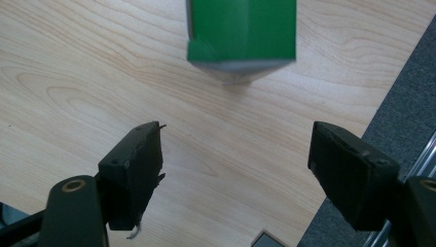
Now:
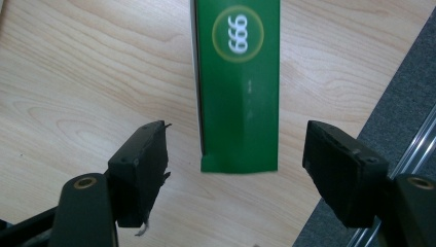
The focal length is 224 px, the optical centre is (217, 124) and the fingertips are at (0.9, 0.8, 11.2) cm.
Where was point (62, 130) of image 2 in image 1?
[52, 98]
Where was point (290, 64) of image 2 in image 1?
[302, 21]
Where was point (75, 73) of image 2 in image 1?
[66, 34]
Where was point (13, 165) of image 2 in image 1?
[1, 136]
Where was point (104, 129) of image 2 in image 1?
[97, 96]
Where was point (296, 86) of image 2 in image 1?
[310, 47]
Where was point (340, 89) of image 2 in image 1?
[361, 49]
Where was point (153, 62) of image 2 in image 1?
[150, 21]
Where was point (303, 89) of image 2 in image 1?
[318, 49]
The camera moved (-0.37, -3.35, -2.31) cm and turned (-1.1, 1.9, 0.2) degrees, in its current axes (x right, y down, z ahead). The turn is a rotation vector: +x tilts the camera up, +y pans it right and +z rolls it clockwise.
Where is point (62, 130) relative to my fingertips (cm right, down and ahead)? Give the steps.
In image 1: (52, 98)
Lens distortion: small
With the camera's turn undone = (52, 98) rotated by (1.1, -1.9, -0.2) degrees = (40, 94)
Shift in y = 94 - 130 = -36 px
Pixels from centre = 94 - 124 = -30 px
Depth = (focal length * move down - pixels from centre * move ahead) / shift = (224 * (-3.35) - (-30) * (-2.31)) / (-36) = (-750.4 - 69.3) / (-36) = -819.7 / (-36) = 22.8 cm
Right of the camera = (x - centre x) * depth / focal length = (62 - 217) * 22.8 / 224 = -15.8 cm
Down from the camera = (y - centre y) * depth / focal length = (130 - 124) * 22.8 / 224 = 0.6 cm
Offset = (right, down, depth) - fingertips = (-15.8, 0.6, 22.8) - (0.9, 0.8, 11.2) = (-16.7, -0.2, 11.6) cm
Between the fingers? no
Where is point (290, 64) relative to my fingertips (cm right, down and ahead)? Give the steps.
In image 1: (302, 21)
Lens distortion: small
With the camera's turn undone = (302, 21) rotated by (1.1, -1.9, -0.2) degrees = (294, 17)
Shift in y = 17 - 64 = -47 px
Pixels from centre = 17 - 124 = -107 px
Depth = (focal length * move down - pixels from centre * move ahead) / shift = (224 * (-3.35) - (-107) * (-2.31)) / (-47) = (-750.4 - 247.17) / (-47) = -997.57 / (-47) = 21.2 cm
Right of the camera = (x - centre x) * depth / focal length = (290 - 217) * 21.2 / 224 = 6.9 cm
Down from the camera = (y - centre y) * depth / focal length = (64 - 124) * 21.2 / 224 = -5.7 cm
Offset = (right, down, depth) - fingertips = (6.9, -5.7, 21.2) - (0.9, 0.8, 11.2) = (6.0, -6.5, 10.0) cm
Between the fingers? no
